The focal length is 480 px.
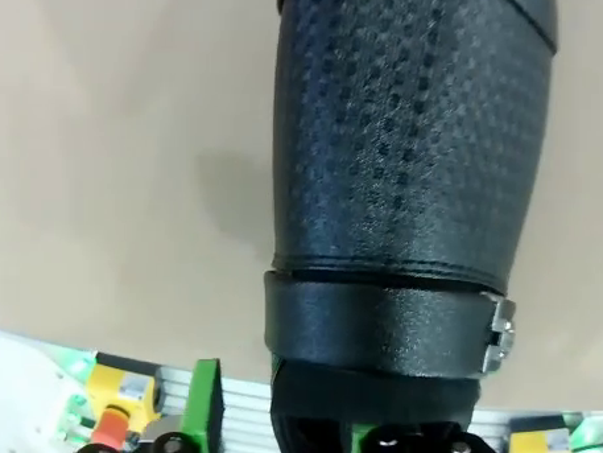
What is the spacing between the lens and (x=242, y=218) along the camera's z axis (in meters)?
0.21

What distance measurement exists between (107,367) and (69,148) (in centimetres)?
37.6

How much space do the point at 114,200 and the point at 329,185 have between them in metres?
0.14

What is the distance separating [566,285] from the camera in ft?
0.68

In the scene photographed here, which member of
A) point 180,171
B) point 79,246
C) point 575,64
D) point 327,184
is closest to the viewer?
point 327,184

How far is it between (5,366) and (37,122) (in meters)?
0.45

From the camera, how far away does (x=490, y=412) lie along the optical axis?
50.2 centimetres

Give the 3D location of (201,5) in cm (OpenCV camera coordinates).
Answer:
(-3.4, -7.7, 15.2)

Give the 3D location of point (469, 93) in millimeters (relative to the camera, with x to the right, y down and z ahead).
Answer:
(39, -31, 103)

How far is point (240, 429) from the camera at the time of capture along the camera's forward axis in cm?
58.5

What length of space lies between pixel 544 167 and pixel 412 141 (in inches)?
3.92

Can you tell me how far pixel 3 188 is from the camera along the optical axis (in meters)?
0.21

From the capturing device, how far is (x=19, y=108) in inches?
7.19

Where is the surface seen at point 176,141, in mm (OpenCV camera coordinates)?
(-50, -34, 186)

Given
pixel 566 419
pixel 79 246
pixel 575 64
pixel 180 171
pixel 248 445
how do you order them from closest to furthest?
pixel 575 64 < pixel 180 171 < pixel 79 246 < pixel 566 419 < pixel 248 445

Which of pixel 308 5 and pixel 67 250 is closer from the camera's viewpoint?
pixel 308 5

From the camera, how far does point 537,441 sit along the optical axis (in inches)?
18.31

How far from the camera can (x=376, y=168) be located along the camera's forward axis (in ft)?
0.35

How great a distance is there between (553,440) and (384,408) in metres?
0.50

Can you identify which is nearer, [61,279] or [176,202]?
[176,202]

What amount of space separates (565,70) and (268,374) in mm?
220

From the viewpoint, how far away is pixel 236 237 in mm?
212

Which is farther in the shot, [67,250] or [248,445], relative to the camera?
[248,445]
